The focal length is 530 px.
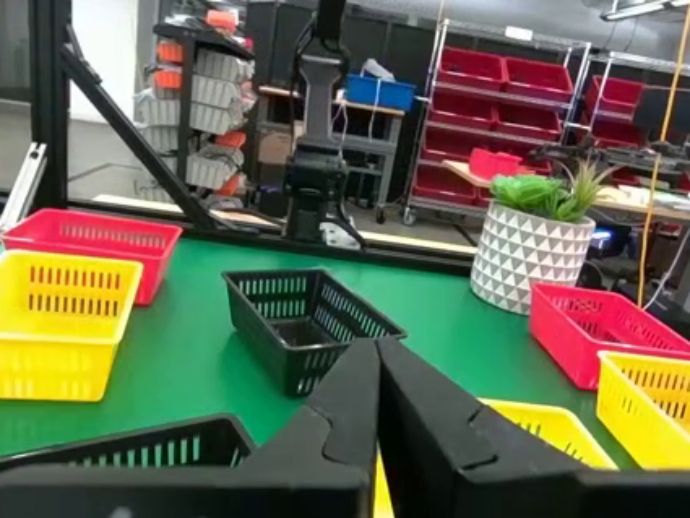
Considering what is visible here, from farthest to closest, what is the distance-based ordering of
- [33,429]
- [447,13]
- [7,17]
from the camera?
1. [7,17]
2. [447,13]
3. [33,429]

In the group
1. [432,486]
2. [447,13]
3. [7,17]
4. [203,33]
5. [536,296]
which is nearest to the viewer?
[432,486]

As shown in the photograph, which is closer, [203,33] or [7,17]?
[203,33]

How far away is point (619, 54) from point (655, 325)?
10.083 ft

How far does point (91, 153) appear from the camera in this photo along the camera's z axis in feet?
13.678

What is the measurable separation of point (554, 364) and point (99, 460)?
0.440 metres

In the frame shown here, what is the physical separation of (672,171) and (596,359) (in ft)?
9.960

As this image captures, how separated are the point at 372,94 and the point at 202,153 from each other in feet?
3.312

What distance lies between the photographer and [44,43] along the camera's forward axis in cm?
63.7

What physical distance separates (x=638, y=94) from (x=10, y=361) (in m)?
3.495

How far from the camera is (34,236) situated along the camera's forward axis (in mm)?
520

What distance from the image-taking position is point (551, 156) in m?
2.778

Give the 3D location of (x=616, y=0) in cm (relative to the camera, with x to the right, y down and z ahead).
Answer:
(177.1, -168.9, 354.7)

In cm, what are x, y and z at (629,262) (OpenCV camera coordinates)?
(182.5, 2.4, 346.5)

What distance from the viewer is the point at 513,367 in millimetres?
515

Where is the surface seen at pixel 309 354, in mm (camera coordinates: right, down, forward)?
(-27, 70, 383)

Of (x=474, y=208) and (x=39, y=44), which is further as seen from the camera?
(x=474, y=208)

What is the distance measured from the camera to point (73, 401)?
13.74 inches

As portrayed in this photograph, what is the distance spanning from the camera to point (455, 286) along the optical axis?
0.713 metres

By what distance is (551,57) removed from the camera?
3.076 meters

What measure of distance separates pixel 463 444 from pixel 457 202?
356.5 cm

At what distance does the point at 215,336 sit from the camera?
1.546 ft

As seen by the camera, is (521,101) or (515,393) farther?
(521,101)
